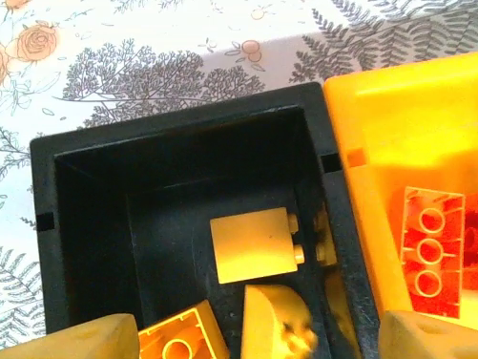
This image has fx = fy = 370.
Q1. What's the sideways direction that gets the gripper in line with the orange-yellow bin at (459, 123)?
A) right B) left
A1. A

Q2. In the wrist camera image, does the yellow lego at (255, 247) need to be moved right or left to be at the orange-yellow bin at (459, 123)?
A) right B) left
A2. A

Q3. to line up with the orange lego at (183, 349), should the gripper go left or right?
A) left B) right
A3. A

Q4. In screen terms, is the orange-yellow bin at (459, 123) up or down from the yellow lego at (255, 247)?
A) up B) down
A4. A

Q5. Considering only down and up in the image, which one backs the gripper off from the orange lego at (183, 349)?
A) down B) up
A5. B

